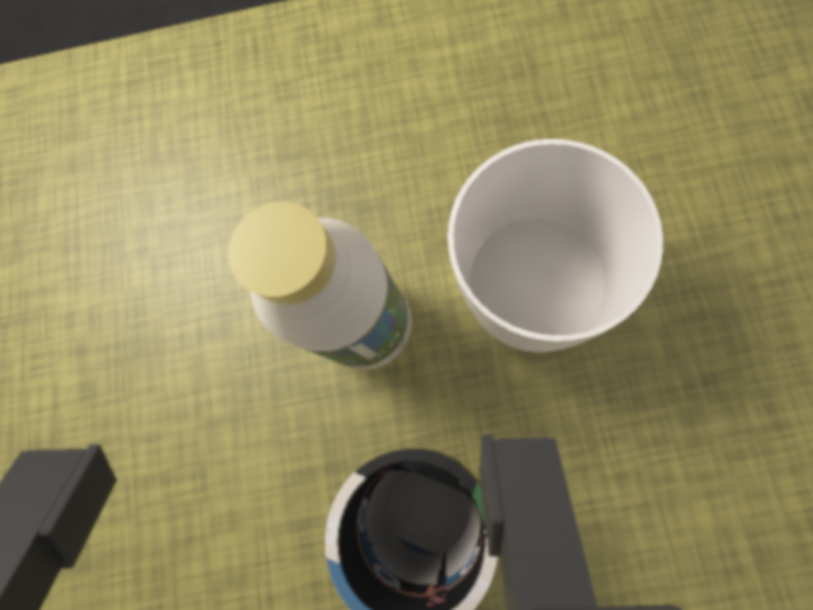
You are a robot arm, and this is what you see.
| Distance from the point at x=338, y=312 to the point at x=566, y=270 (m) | 0.146 |
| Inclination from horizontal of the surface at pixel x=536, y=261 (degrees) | 0 |
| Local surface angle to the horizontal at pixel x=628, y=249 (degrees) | 86 |
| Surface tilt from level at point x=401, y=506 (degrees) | 0 |
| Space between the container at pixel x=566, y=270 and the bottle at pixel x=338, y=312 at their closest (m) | 0.026 |
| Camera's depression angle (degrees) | 76 |
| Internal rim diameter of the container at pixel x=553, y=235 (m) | 0.079 |
